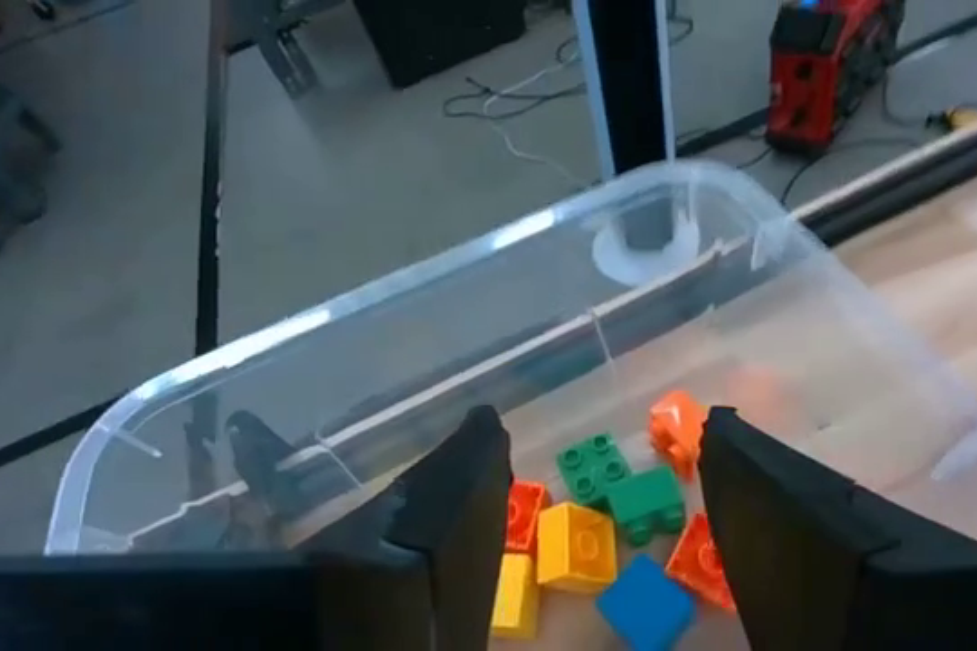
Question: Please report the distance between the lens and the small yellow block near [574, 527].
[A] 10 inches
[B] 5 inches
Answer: A

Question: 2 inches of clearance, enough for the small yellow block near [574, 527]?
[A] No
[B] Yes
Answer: B

